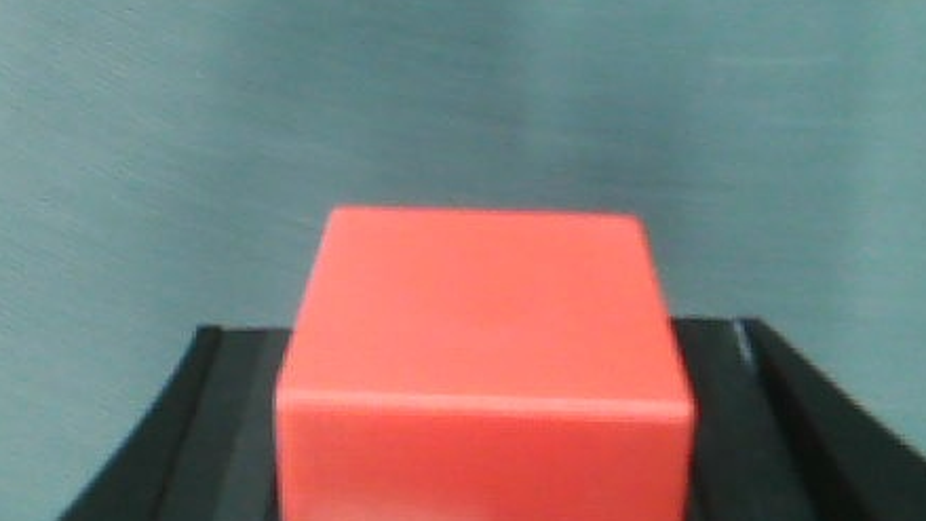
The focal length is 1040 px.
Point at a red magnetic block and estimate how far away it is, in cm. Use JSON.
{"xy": [488, 414], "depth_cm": 8.4}
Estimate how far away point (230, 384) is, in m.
0.099
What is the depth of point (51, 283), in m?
0.204
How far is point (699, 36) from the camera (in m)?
0.195
